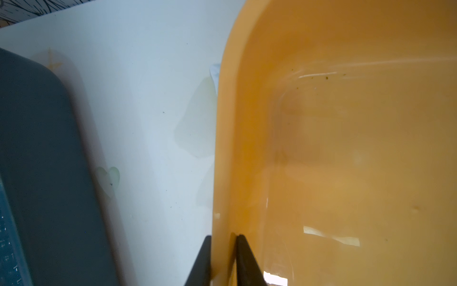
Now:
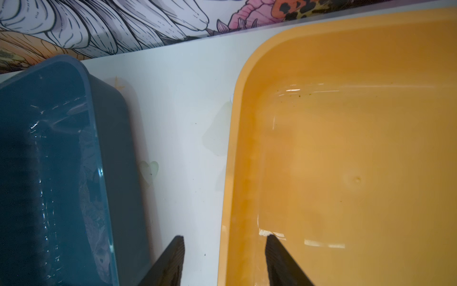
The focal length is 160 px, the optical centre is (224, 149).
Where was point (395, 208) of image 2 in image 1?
out of view
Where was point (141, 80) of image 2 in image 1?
[83, 53]
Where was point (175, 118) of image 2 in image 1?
[136, 105]
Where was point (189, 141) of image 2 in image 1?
[158, 137]
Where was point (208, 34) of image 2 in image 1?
out of view
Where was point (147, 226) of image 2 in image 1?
[114, 249]
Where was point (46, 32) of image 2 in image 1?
out of view
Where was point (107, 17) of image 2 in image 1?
out of view
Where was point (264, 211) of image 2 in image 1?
[265, 233]
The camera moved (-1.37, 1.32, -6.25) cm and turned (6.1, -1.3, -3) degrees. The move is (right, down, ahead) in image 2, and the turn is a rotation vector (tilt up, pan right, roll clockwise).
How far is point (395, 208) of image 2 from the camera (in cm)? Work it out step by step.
Same point in image 1: out of view, so can't triangulate
Depth ~ 15.7 cm
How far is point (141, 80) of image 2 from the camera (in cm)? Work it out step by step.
Same point in image 1: (83, 53)
Lens distortion: small, but non-square pixels can throw off triangulation
Depth ~ 24.8 cm
